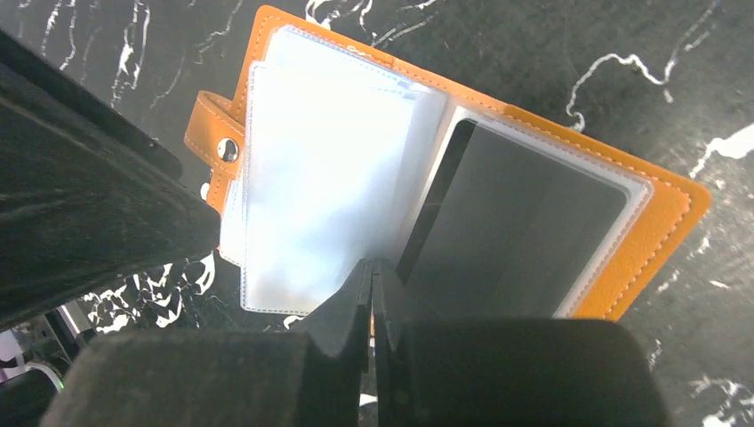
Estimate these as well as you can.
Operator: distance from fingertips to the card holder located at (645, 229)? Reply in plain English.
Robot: The fingertips are 8.9 centimeters from the card holder located at (645, 229).
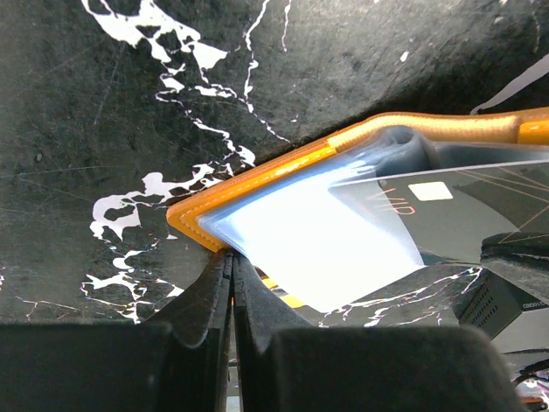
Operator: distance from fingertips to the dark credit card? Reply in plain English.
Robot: The fingertips are 9.0 centimeters from the dark credit card.
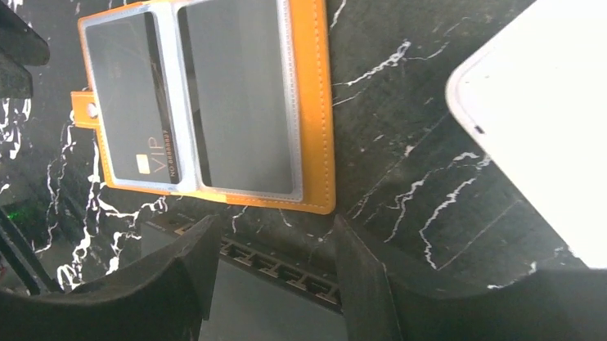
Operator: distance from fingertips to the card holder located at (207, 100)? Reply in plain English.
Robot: The fingertips are 6.7 centimeters from the card holder.
